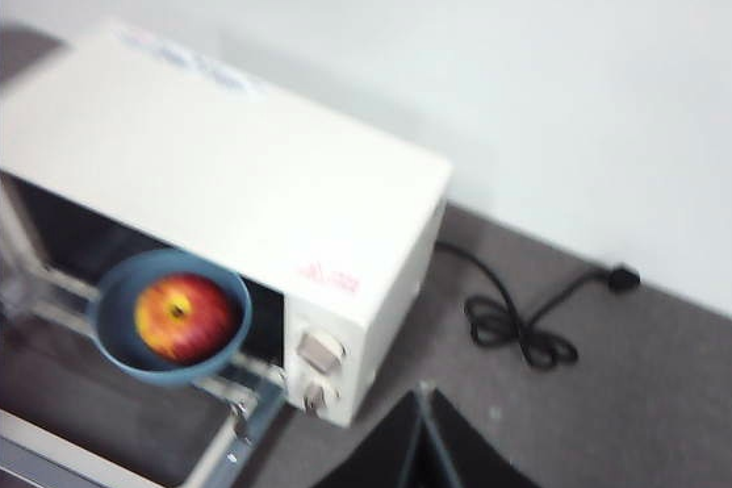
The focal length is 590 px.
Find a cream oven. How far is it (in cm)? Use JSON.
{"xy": [246, 174], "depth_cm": 47.4}
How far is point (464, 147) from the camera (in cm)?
74.0
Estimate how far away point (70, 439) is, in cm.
53.2
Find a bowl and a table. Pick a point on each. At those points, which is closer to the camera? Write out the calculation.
Bowl: at (120, 338), depth ≈ 47.6 cm
Table: at (678, 412), depth ≈ 68.6 cm
Comparison: 47.6 < 68.6
Closer to the camera: bowl
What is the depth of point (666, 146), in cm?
63.8
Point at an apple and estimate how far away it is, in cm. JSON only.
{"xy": [180, 316], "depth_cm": 46.8}
